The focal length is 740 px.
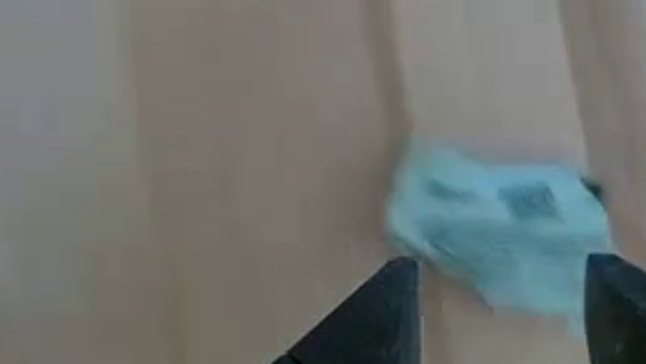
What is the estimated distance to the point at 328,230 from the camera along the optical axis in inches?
6.00

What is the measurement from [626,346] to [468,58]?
0.296 feet

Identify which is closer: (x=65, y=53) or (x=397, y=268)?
(x=397, y=268)

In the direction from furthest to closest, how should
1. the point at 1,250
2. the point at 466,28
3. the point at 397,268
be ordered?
the point at 466,28 > the point at 1,250 > the point at 397,268

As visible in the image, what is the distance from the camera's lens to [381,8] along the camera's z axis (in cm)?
15.8

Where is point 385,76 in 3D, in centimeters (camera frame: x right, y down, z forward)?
(1.4, -2.3, 15.7)

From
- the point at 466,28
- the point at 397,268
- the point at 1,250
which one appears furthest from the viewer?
the point at 466,28

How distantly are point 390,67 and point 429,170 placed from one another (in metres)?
0.02

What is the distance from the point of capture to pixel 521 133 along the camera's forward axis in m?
0.17

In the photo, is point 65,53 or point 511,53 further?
point 511,53

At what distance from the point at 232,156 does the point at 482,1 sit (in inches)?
2.61

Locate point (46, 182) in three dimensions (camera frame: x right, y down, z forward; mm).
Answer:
(-48, 0, 140)

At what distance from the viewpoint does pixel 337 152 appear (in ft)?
0.50

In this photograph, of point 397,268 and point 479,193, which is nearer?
point 397,268

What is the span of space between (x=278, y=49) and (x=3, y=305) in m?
0.07

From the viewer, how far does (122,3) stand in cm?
14.5

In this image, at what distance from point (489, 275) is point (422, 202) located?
2.1 cm

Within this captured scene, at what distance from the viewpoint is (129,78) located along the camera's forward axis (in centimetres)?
14.5

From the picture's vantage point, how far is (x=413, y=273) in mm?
100

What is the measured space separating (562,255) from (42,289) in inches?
4.07

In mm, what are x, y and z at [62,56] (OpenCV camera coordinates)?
(-47, -23, 142)

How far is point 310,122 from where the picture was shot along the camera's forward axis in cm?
15.3

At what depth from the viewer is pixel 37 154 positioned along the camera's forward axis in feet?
0.46
